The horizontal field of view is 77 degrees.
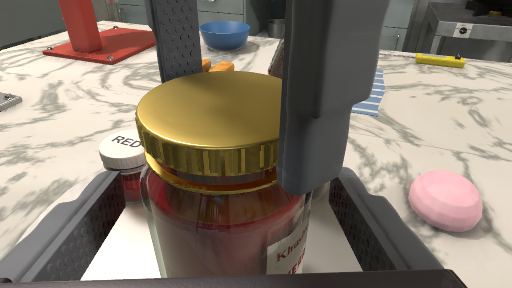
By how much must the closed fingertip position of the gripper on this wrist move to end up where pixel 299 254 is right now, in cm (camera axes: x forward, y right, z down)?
(-1.0, 3.4, 3.0)

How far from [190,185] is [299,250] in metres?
0.065

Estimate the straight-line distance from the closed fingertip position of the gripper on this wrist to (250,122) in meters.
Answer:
0.055

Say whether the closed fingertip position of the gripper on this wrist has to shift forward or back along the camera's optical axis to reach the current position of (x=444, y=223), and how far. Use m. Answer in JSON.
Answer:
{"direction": "forward", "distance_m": 0.182}

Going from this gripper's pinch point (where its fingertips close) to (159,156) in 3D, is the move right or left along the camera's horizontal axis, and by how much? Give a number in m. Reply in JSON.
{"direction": "left", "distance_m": 0.020}

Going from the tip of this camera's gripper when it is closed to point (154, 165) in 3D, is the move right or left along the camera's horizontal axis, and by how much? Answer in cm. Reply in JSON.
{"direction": "left", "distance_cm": 2.5}

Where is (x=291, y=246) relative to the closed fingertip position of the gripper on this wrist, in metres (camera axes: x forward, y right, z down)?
(-0.023, 0.029, 0.023)

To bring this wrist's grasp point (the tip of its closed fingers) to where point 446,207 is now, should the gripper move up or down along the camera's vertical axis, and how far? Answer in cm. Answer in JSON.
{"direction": "down", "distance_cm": 4.6}

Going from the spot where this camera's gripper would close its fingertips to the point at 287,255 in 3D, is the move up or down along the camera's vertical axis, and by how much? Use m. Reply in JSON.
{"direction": "down", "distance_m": 0.027}

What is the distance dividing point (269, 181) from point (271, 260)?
3.8 centimetres

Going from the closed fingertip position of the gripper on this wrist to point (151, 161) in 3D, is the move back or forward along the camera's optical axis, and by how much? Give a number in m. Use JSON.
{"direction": "back", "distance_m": 0.035}

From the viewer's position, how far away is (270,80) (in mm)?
151

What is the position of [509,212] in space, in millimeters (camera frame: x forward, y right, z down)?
(377, 296, 80)

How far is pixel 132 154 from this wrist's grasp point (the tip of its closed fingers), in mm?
104

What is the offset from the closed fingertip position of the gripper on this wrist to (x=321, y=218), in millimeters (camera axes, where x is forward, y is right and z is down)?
(83, 64, 35)

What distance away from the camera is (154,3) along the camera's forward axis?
0.141 m

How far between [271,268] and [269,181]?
43 mm

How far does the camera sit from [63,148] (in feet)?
1.571

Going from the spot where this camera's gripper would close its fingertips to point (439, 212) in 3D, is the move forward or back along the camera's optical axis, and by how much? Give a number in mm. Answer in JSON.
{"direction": "forward", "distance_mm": 182}

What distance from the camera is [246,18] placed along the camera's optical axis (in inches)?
88.80
